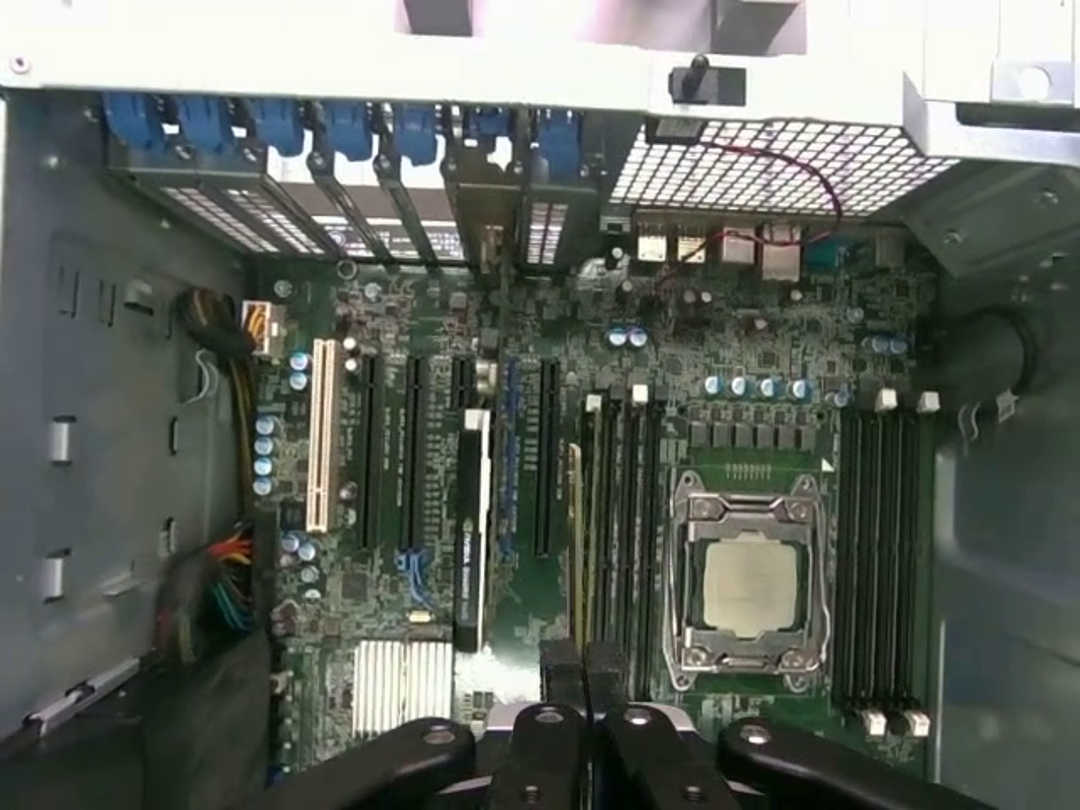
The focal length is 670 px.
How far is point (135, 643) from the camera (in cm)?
22.7
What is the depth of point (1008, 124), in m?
0.18
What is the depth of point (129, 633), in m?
0.22
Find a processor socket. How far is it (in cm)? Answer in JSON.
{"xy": [745, 561], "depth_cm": 30.8}
